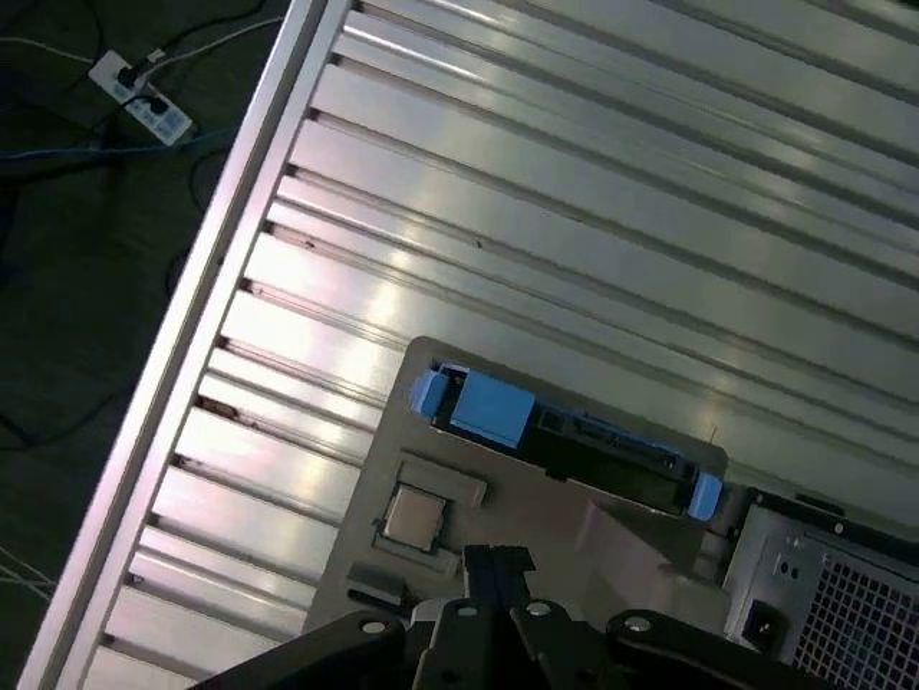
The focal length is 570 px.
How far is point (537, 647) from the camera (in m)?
0.101
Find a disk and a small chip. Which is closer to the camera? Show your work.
Disk: at (560, 431), depth ≈ 21.1 cm
Small chip: at (415, 515), depth ≈ 34.5 cm
Depths: 21.1 < 34.5
Closer: disk
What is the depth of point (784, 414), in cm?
37.1
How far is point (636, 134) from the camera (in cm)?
37.4
